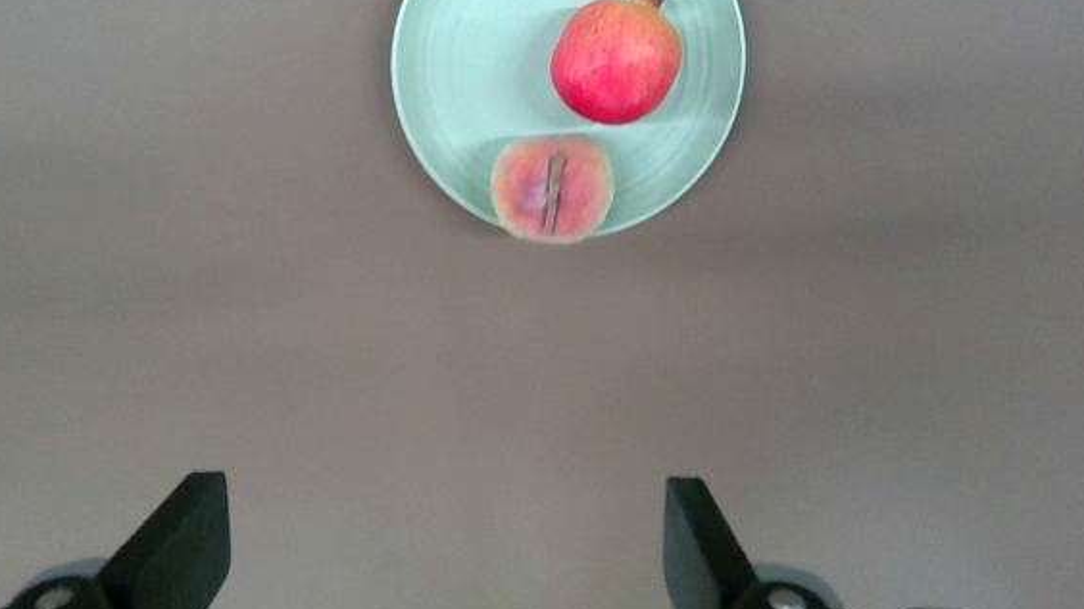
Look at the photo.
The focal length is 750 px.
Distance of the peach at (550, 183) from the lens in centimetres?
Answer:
44.5 centimeters.
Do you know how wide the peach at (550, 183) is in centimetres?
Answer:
7.4 centimeters.
